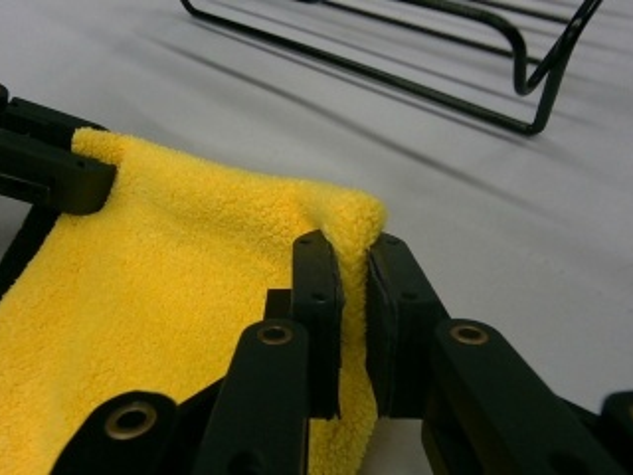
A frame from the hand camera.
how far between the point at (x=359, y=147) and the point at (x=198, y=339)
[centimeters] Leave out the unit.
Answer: 9.5
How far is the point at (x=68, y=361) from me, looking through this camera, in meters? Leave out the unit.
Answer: 0.124
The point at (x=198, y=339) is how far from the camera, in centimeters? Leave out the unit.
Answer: 11.6
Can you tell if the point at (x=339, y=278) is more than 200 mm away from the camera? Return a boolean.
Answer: False
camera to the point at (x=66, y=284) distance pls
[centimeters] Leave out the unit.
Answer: 14.7
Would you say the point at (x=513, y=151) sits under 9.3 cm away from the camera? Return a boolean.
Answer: False
